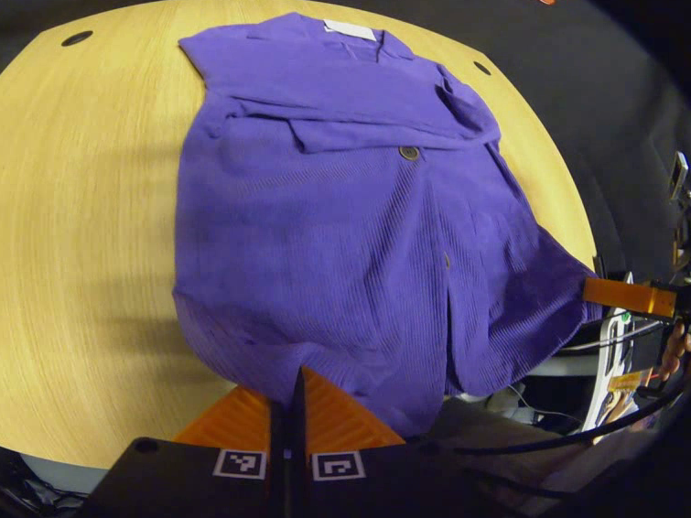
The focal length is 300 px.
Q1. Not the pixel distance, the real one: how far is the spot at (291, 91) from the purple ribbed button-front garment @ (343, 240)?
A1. Taking depth into account, the spot at (291, 91) and the purple ribbed button-front garment @ (343, 240) are 18.7 centimetres apart.

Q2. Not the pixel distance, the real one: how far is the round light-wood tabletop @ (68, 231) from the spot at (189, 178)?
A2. Taking depth into account, the round light-wood tabletop @ (68, 231) and the spot at (189, 178) are 11.7 centimetres apart.

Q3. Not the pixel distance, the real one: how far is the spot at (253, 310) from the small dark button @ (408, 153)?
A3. Taking depth into account, the spot at (253, 310) and the small dark button @ (408, 153) are 23.2 centimetres apart.

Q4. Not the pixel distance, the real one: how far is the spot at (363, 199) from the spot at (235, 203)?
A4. Taking depth into account, the spot at (363, 199) and the spot at (235, 203) are 11.2 centimetres apart.

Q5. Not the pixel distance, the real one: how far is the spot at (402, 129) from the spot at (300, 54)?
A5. Taking depth into account, the spot at (402, 129) and the spot at (300, 54) are 17.0 centimetres apart.

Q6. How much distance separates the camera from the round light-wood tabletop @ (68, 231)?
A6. In camera coordinates, the round light-wood tabletop @ (68, 231) has a depth of 15.4 centimetres.

